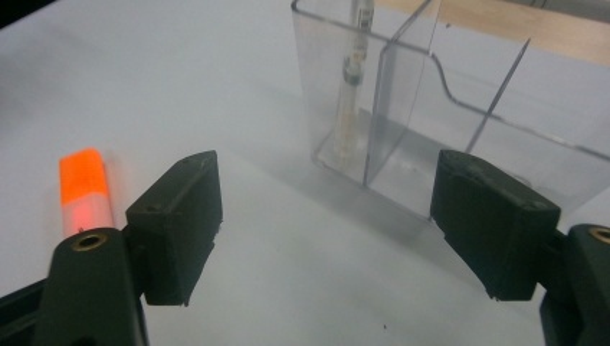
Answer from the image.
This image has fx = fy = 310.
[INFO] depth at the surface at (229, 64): 271 mm
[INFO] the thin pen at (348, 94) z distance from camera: 138 mm
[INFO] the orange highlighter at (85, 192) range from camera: 188 mm
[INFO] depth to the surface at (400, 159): 151 mm
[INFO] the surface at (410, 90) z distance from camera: 116 mm
